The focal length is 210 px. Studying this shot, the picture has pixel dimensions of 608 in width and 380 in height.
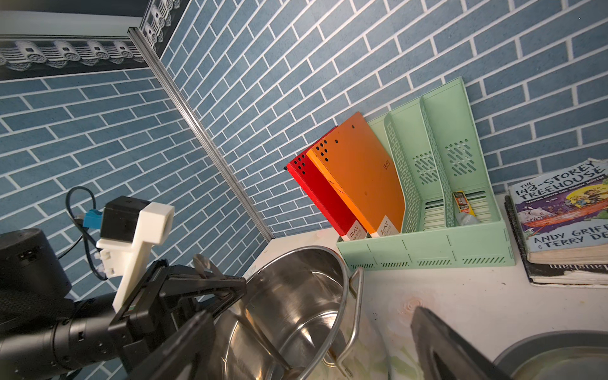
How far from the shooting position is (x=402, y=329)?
1.240 ft

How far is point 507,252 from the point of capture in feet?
1.19

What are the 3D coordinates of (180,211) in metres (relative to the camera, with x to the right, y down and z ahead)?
(-0.484, 0.050, 0.815)

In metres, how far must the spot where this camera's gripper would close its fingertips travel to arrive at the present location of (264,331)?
0.39

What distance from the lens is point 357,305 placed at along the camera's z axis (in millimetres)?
257

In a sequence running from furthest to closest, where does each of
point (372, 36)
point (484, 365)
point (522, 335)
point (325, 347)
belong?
point (372, 36)
point (522, 335)
point (325, 347)
point (484, 365)

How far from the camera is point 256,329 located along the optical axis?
40.7 centimetres

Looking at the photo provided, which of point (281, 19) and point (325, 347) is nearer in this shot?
point (325, 347)

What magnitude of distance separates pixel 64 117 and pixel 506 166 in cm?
121.8

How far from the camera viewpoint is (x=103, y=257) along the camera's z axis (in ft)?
0.65

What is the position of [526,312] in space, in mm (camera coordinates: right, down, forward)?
(320, 156, 310)

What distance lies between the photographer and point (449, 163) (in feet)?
1.75

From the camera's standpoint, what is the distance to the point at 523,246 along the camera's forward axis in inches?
14.02

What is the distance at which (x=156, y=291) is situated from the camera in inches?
8.11

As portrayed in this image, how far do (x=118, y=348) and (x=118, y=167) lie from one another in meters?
0.72

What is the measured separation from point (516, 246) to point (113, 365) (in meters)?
1.03

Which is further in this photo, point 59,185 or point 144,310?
point 59,185

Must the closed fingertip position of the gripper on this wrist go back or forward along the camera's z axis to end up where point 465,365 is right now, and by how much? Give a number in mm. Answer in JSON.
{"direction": "back", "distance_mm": 31}

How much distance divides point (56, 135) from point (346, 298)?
35.16 inches

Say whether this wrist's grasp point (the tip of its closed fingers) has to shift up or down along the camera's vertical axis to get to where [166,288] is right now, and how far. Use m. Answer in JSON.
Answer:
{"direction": "down", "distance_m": 0.031}

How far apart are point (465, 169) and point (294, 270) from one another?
46.4cm

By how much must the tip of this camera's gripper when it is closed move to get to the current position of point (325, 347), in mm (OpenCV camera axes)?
(19, 97, 130)

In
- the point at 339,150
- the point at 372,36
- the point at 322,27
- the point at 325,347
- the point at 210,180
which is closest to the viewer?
the point at 325,347

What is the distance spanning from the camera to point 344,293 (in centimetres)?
25.9

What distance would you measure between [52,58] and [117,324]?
0.89 meters

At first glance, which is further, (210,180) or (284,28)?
(210,180)

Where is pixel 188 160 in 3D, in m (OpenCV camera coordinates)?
(-0.489, -0.143, 0.878)
